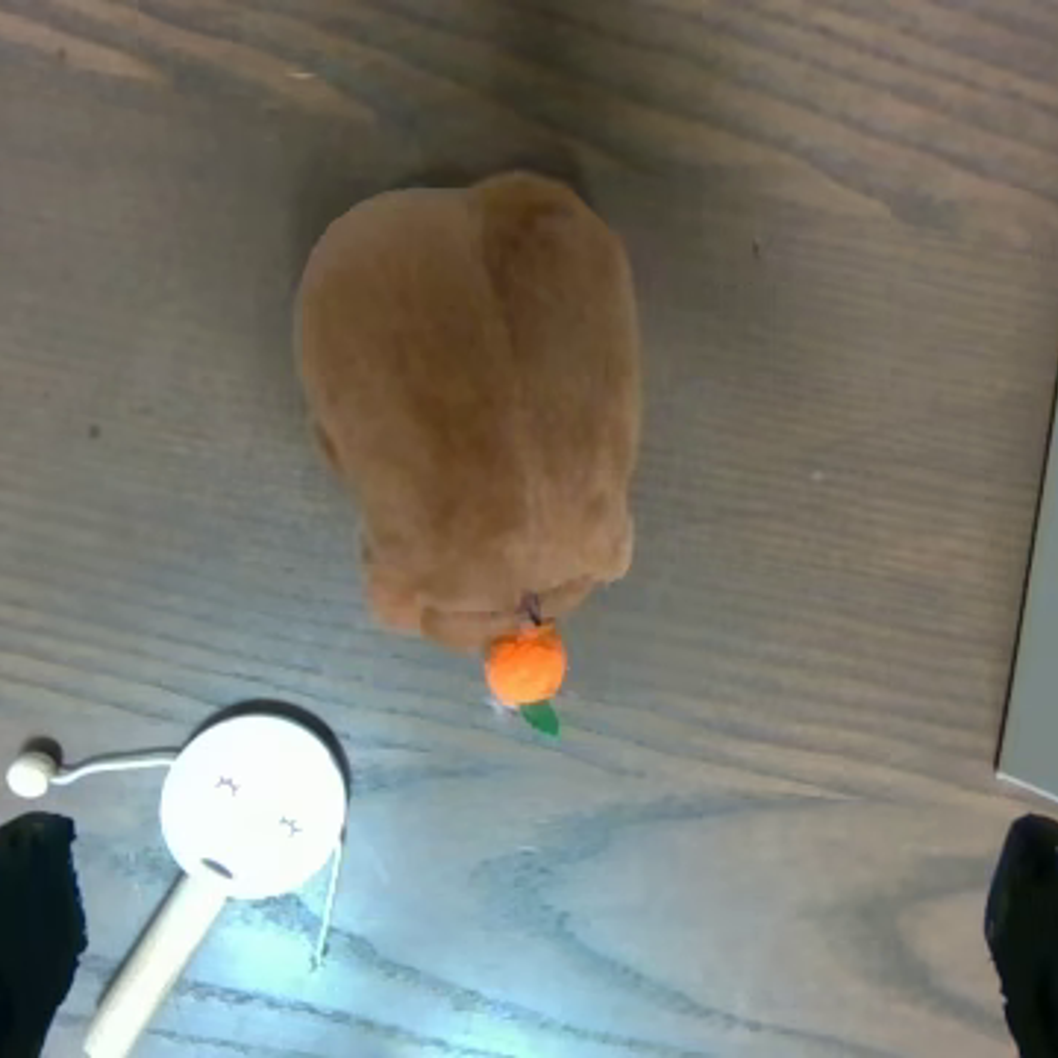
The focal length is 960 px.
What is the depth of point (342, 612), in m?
0.279
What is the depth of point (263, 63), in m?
0.276
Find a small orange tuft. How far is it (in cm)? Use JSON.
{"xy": [524, 659], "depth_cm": 23.5}
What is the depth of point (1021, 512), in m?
0.304
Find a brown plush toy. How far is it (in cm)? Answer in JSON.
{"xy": [465, 289], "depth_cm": 19.8}
